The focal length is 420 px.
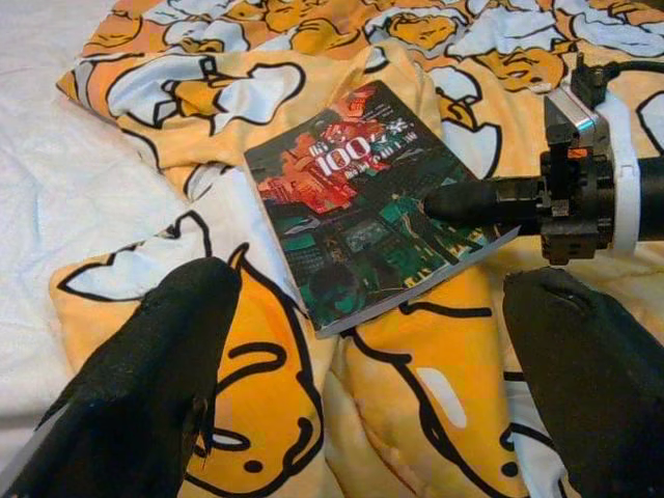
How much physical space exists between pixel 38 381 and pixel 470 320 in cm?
29.6

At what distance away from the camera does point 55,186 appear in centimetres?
44.9

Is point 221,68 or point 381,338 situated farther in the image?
point 221,68

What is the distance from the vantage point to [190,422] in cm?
7.6

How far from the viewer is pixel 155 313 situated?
0.241ft

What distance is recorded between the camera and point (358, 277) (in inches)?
10.76

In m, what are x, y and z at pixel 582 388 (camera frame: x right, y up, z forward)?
(0.042, -0.023, 0.072)

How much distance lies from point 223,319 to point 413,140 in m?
0.26

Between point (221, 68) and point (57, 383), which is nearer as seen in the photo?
point (57, 383)

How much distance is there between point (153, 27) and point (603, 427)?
85.6 centimetres

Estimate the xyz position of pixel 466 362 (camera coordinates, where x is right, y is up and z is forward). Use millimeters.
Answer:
(76, -65, 247)

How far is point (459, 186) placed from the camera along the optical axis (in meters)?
0.27

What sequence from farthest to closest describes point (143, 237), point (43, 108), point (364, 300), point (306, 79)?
point (43, 108) > point (306, 79) > point (143, 237) > point (364, 300)

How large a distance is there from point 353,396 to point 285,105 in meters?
0.29

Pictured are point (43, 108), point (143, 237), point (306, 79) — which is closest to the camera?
point (143, 237)

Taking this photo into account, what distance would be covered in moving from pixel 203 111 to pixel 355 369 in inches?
13.32

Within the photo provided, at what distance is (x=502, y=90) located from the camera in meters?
0.47

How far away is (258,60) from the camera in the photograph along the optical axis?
50.9 cm

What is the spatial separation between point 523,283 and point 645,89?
50.1cm

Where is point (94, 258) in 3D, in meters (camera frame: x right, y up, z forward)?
(-0.198, -0.006, 0.348)

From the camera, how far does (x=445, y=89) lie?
1.610 ft

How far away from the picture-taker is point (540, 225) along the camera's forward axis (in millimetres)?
241

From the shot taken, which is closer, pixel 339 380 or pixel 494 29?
pixel 339 380
